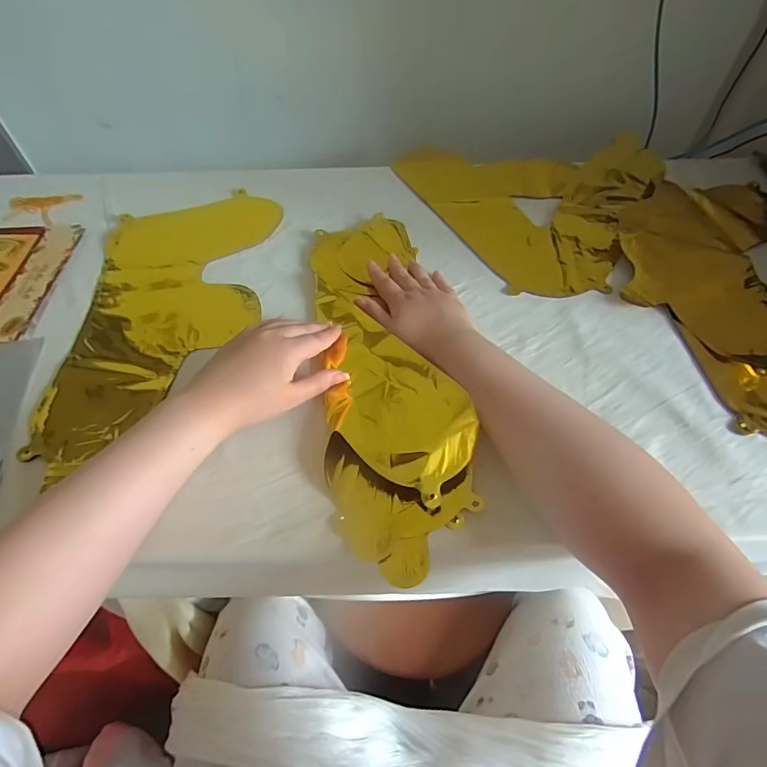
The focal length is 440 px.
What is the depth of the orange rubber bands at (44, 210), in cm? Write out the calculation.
Endpoints: (9, 203), (83, 199)
Real span: about 10.5 cm
Span in the image = sqrt((83 - 9)^2 + (203 - 199)^2) = 74 px
Depth = focal length * real span / span in the image = 440 * 10.5 / 74 = 62.4 cm
